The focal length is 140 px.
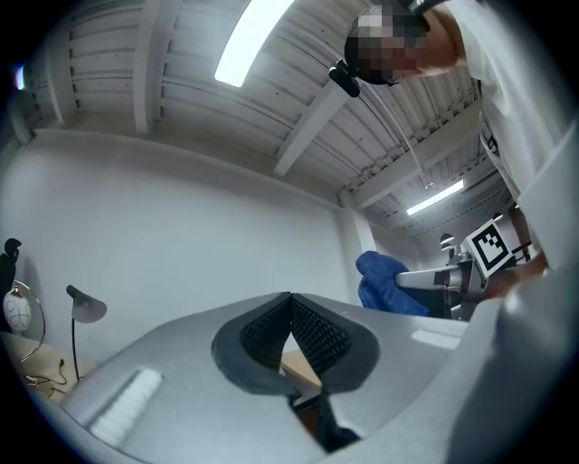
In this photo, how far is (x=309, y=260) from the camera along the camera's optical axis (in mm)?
1398

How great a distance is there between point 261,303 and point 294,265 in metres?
1.248

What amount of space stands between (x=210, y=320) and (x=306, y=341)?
0.069m

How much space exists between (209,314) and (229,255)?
3.525 feet

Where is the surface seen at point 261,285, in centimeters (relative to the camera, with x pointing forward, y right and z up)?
(109.8, -25.1, -47.0)

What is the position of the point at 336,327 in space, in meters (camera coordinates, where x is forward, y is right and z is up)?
(0.062, 0.024, -0.052)

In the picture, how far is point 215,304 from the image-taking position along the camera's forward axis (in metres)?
0.873

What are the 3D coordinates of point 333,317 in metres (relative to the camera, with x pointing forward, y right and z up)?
(0.069, 0.025, -0.050)

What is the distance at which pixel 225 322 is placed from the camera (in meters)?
0.062

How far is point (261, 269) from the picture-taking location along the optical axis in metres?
1.134

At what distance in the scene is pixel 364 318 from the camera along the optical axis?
0.213 feet

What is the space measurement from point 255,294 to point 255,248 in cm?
38.3

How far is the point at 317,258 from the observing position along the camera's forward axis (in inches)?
57.33

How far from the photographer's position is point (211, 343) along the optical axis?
4.6 centimetres

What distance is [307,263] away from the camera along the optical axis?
4.506 feet

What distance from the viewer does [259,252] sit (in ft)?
3.817
